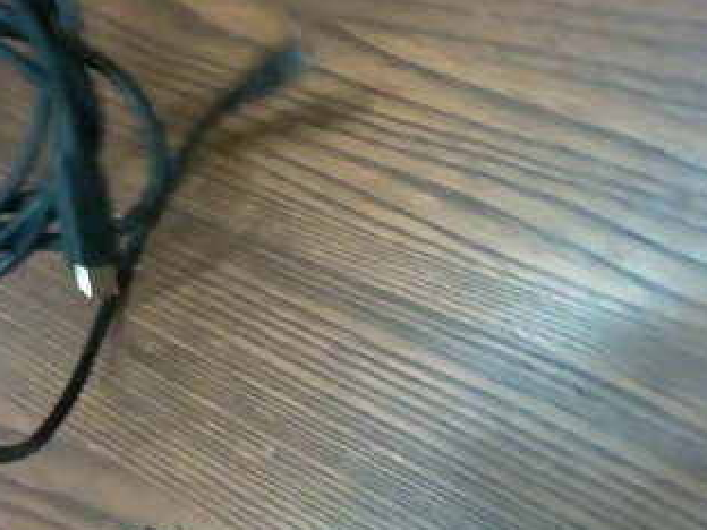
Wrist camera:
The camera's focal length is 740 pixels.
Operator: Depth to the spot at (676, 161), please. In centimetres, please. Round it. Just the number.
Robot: 19
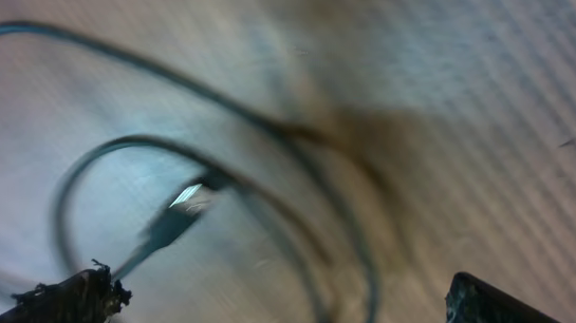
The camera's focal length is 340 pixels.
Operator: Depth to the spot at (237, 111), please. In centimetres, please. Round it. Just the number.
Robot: 13
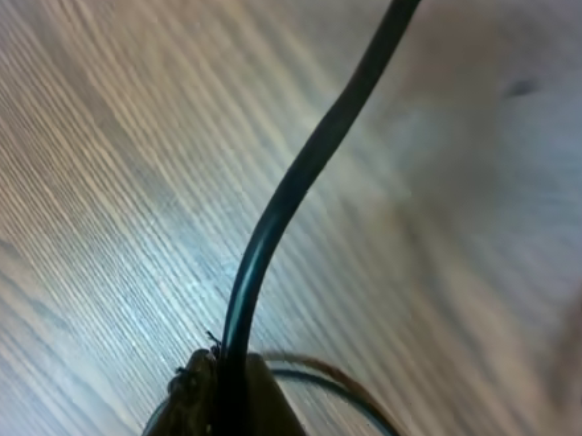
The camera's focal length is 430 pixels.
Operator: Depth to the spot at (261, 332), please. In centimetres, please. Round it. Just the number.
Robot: 17
